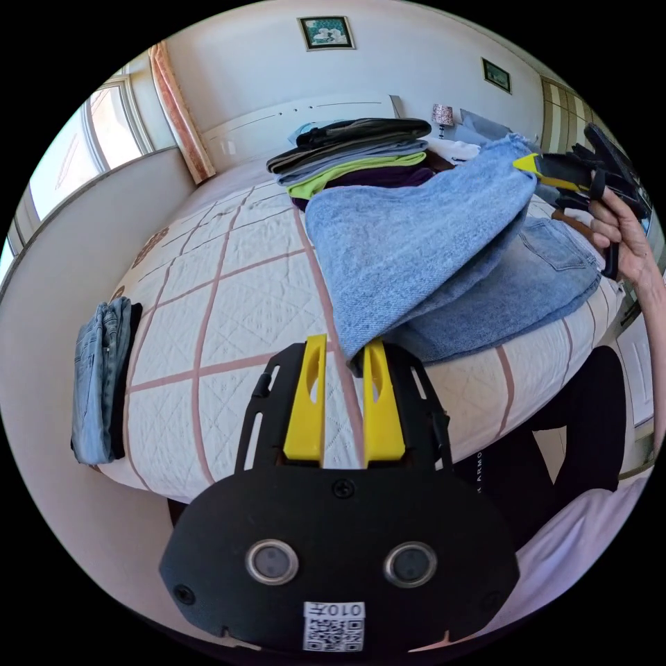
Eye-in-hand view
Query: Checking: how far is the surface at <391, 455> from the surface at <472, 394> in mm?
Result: 177
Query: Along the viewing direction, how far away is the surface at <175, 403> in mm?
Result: 202
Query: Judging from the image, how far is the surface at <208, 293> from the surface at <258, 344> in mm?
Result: 183
